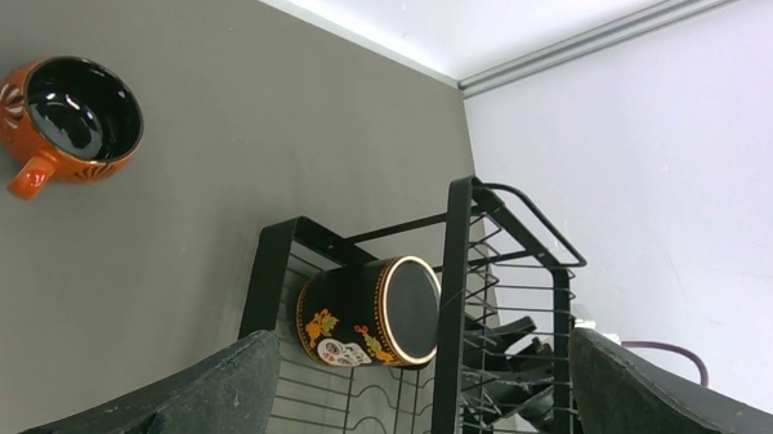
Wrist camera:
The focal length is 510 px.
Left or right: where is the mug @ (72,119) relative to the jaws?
Left

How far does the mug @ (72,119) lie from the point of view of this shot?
Around 359 mm

